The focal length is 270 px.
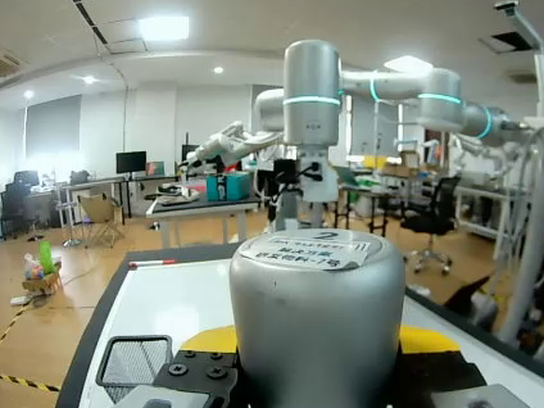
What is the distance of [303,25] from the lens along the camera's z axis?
278.7 cm

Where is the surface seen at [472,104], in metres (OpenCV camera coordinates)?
(0.598, -0.320, 0.626)

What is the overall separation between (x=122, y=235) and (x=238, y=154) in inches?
112.40

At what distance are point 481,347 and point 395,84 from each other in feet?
2.35

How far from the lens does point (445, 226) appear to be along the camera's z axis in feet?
6.86

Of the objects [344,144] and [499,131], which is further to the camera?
[344,144]

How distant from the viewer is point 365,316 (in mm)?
62

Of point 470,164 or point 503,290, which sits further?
point 470,164

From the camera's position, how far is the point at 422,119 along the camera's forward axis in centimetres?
64.0

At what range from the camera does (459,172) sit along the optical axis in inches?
115.69

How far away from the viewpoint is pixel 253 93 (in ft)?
17.24

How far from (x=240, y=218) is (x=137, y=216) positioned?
3.95m

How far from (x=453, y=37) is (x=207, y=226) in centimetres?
408.5

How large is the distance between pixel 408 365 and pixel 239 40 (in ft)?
13.24

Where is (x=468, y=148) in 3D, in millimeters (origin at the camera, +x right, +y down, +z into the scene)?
(2623, -798, 2924)

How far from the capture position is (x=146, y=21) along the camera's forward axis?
229.0cm

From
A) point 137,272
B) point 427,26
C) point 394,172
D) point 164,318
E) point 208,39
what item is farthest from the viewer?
point 394,172

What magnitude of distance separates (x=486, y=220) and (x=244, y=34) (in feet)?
13.77

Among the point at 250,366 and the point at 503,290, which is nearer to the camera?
the point at 250,366

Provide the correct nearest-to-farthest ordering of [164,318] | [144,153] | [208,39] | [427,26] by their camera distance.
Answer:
[164,318]
[427,26]
[208,39]
[144,153]

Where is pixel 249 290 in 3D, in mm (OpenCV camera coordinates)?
(-6, 23, 70)

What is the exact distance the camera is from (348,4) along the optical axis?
2.17 metres

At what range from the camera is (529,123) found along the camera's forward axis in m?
0.57
